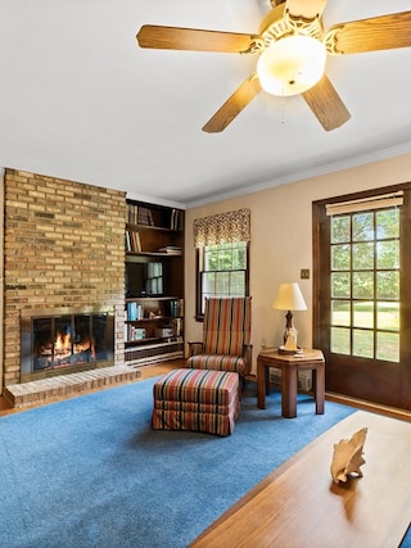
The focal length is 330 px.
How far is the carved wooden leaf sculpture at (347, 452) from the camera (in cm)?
149.1
